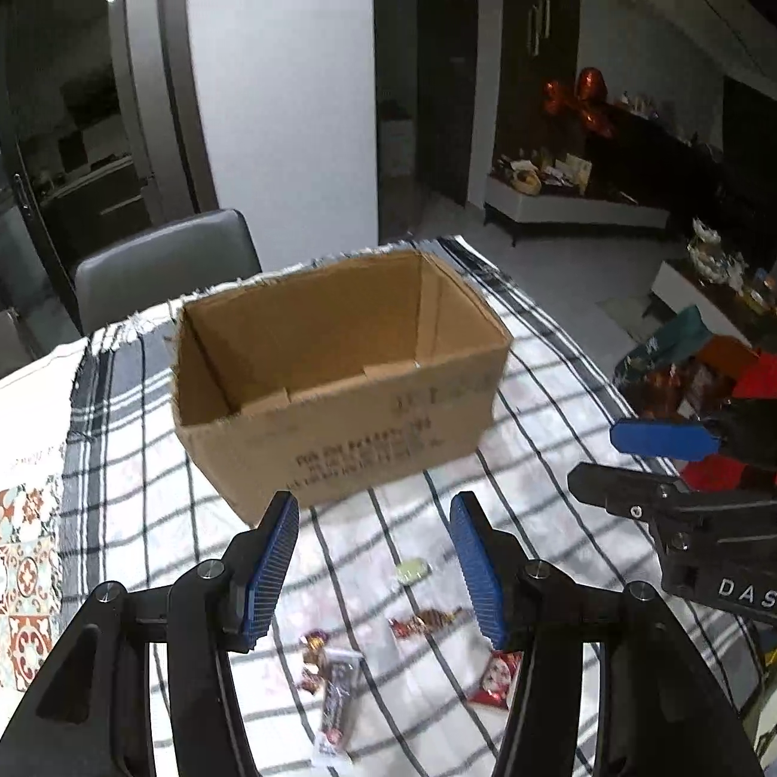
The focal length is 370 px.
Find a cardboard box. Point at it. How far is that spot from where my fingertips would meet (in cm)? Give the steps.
Where the fingertips would meet: at (373, 502), depth ≈ 13.1 cm
Cardboard box: at (326, 411), depth ≈ 22.3 cm
Forward = object depth - fingertip depth = 22.3 - 13.1 = 9.2 cm
Right of the fingertips ≈ -2.9 cm
Down from the fingertips ≈ -3.2 cm
Distance = √(forward² + right² + down²) = √(9.2² + (-2.9)² + (-3.2)²) = 10.2 cm
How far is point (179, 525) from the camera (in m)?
0.312
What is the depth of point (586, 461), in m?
0.348
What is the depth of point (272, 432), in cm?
22.0
